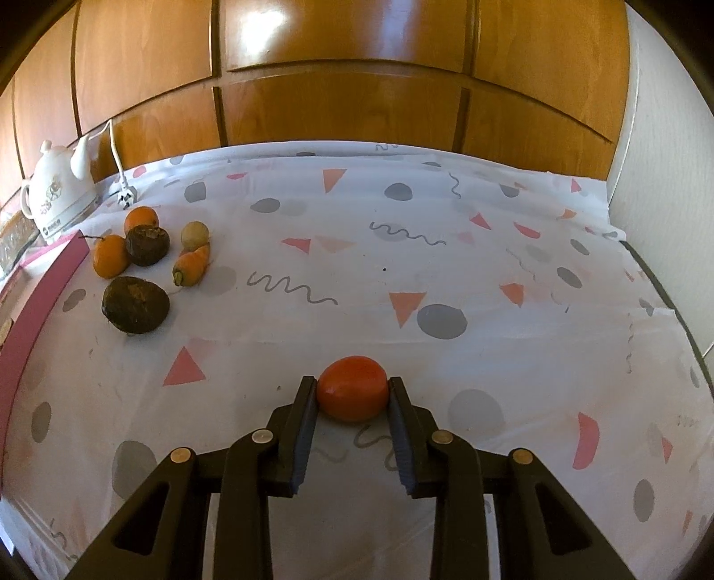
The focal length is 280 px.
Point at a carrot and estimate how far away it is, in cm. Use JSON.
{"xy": [193, 264], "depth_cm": 16.8}
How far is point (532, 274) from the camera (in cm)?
19.7
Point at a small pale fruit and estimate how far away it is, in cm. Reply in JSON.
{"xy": [195, 235], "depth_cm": 19.5}
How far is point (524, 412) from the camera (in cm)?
11.5
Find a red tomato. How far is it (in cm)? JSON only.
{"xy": [353, 387], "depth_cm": 10.6}
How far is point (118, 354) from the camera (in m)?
0.126
